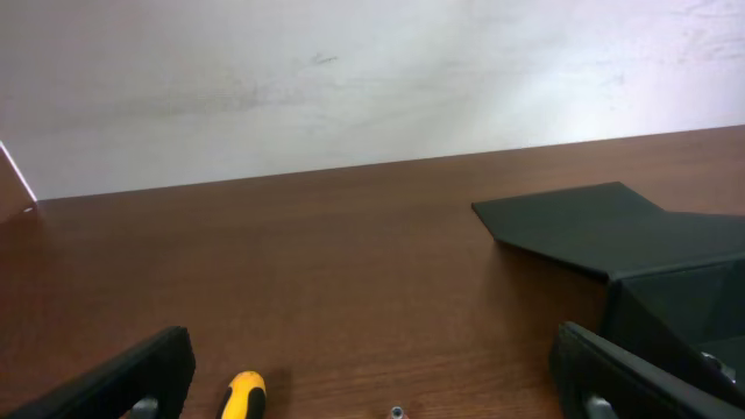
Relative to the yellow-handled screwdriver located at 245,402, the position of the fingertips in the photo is higher.
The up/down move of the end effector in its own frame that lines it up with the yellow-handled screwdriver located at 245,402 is 14.1 centimeters down.
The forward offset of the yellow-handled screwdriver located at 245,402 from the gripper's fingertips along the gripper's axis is 8.9 centimeters.
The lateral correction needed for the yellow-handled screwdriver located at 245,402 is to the left.
